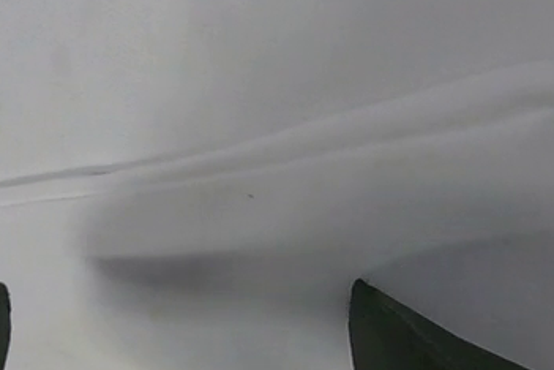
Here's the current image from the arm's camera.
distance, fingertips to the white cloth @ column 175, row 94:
5 centimetres
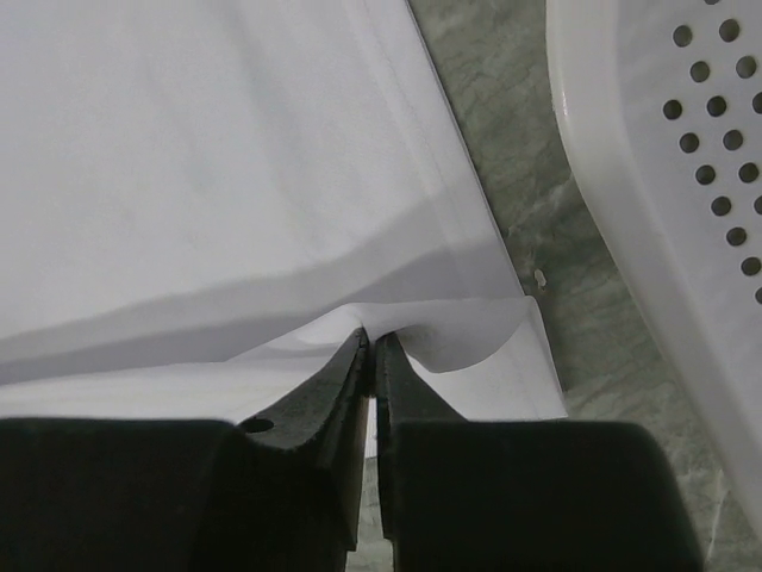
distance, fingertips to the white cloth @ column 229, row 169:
10 centimetres
